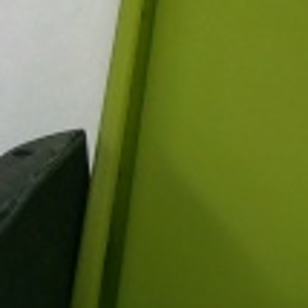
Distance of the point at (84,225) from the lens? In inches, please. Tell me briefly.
That's 3.5 in.
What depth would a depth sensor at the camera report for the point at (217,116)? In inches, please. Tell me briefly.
About 3.6 in.
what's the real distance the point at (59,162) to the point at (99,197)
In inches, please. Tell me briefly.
Somewhere around 0.3 in.
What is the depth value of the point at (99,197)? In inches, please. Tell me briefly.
Close to 3.5 in.
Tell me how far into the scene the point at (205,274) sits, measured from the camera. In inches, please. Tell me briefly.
Close to 3.4 in.
